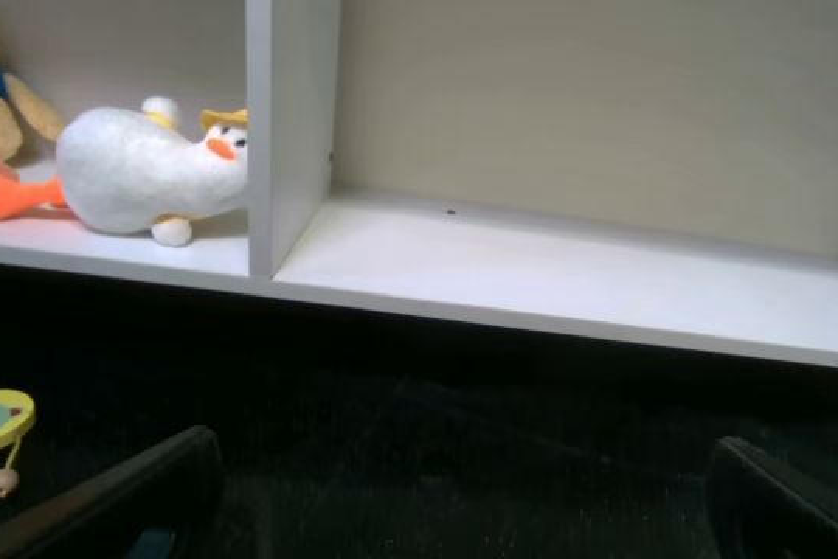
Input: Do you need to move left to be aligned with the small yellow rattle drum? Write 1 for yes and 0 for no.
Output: 1
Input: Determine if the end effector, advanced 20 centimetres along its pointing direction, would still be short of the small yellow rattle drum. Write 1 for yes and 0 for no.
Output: 0
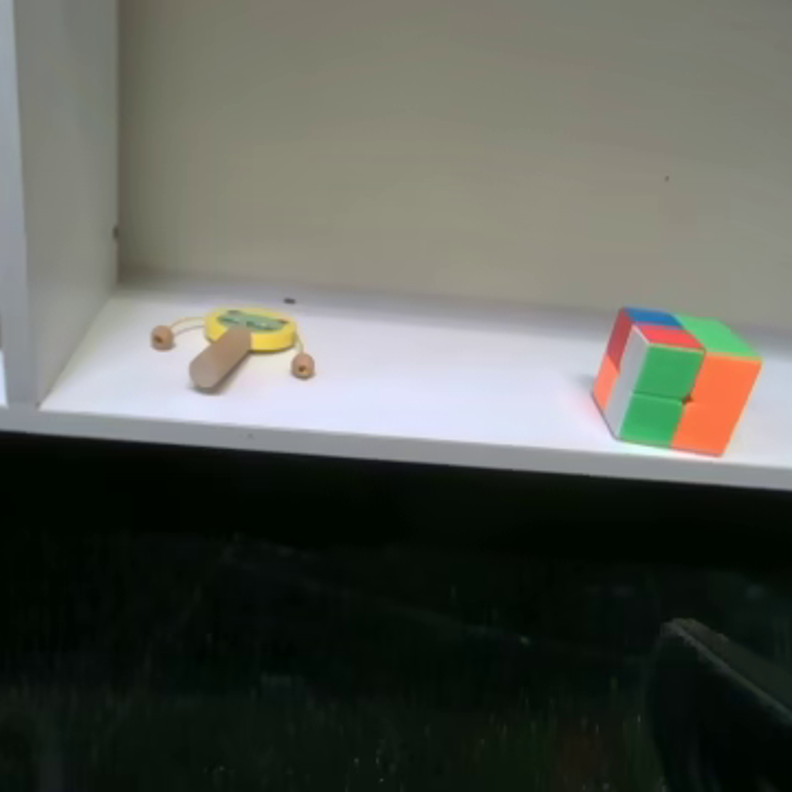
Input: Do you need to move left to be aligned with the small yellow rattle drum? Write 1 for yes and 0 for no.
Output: 1
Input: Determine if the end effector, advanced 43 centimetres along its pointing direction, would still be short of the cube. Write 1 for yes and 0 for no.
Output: 0
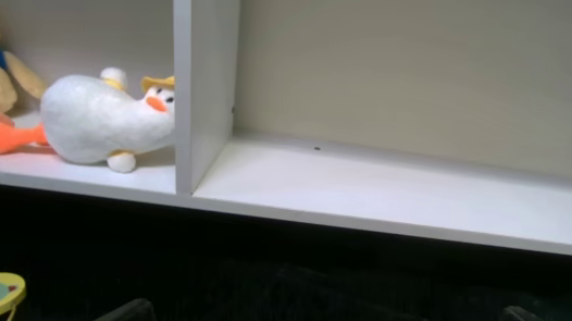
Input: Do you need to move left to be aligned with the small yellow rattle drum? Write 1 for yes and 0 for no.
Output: 1
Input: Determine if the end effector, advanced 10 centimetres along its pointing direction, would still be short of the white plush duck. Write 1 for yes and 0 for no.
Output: 1
